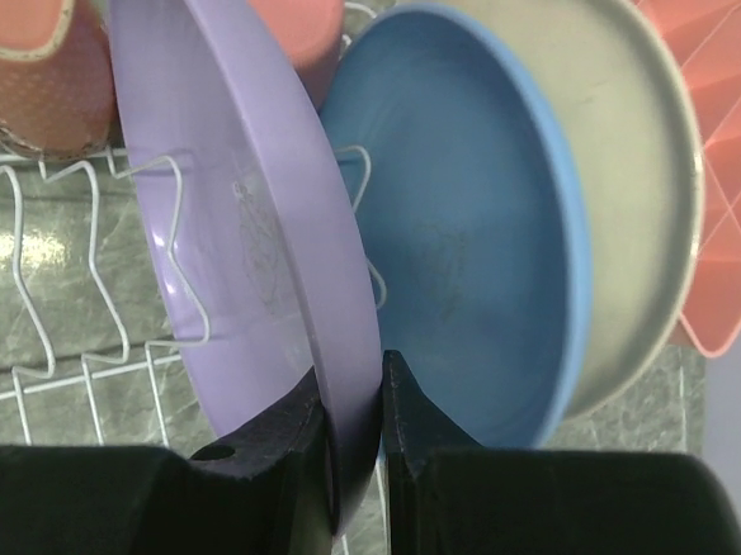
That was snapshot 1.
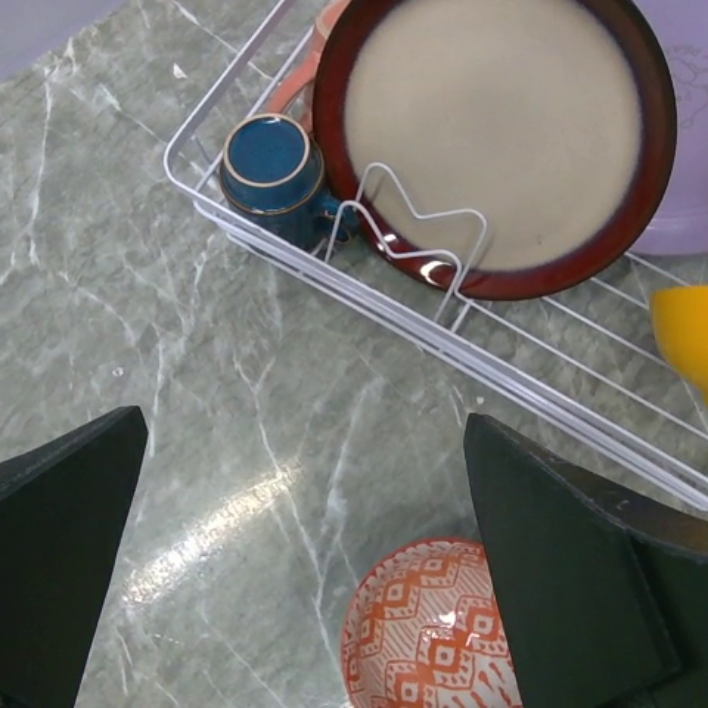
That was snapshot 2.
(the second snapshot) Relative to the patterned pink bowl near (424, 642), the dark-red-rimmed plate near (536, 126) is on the right in the image.
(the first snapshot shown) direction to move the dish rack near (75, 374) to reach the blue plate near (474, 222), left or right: right
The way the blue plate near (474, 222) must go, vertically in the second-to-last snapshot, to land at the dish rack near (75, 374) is down.
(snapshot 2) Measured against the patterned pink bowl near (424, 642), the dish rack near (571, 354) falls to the right in the image.
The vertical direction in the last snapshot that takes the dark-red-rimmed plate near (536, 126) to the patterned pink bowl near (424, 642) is down.
